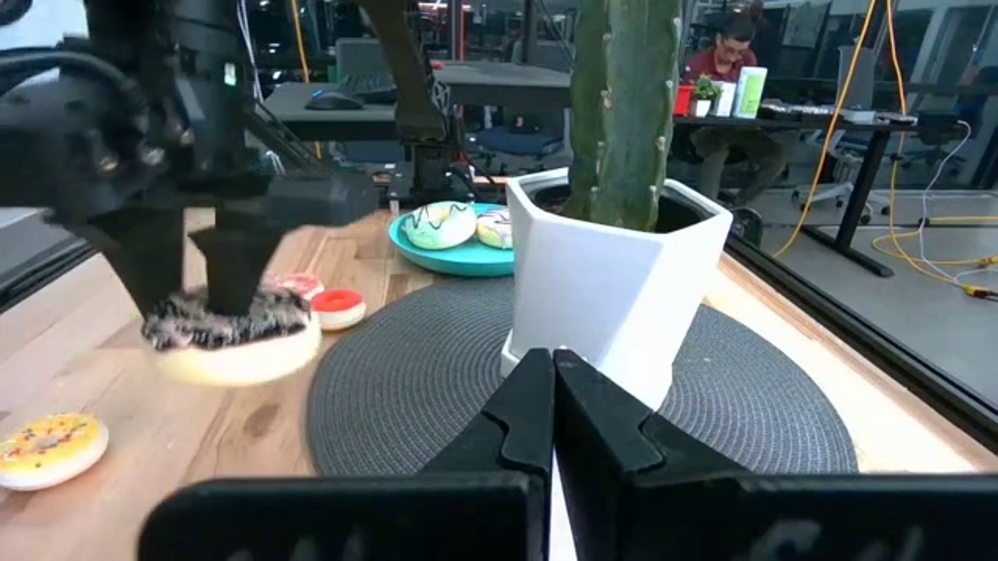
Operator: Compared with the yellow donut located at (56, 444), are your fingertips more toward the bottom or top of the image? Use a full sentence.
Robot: The fingertips are nearer the top of the image than the yellow donut located at (56, 444).
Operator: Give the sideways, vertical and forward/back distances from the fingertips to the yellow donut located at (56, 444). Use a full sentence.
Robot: To bring the fingertips to the yellow donut located at (56, 444), the gripper must move 25.8 centimeters to the left, 12.6 centimeters down and 13.2 centimeters forward.
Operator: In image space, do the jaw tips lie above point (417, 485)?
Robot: Yes.
